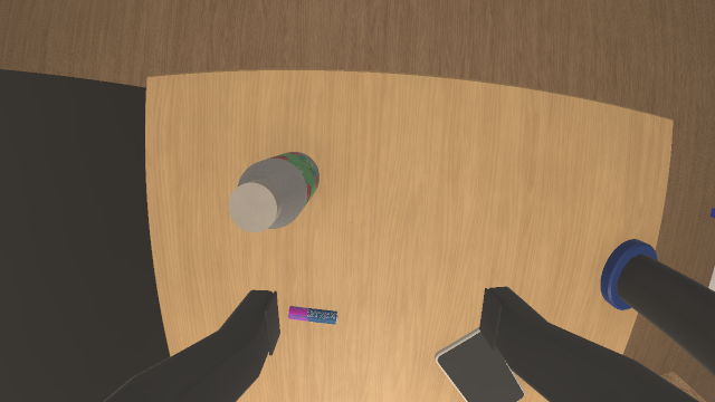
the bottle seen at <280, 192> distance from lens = 220 mm
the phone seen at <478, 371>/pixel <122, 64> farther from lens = Pixel <122, 64>
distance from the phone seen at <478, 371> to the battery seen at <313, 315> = 207 mm
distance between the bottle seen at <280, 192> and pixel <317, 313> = 181 mm
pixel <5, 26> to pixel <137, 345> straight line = 1581 mm
